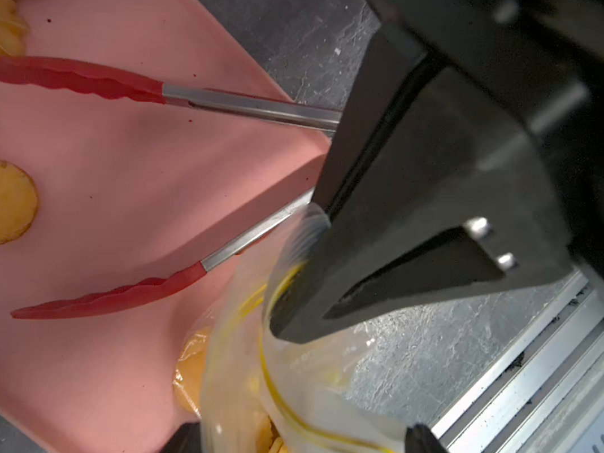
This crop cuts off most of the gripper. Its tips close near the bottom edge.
The approach-axis offset between the TCP and the salmon-pink plastic tray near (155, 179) is 14.9 centimetres.
To line up with the salmon-pink plastic tray, the gripper must shift left.
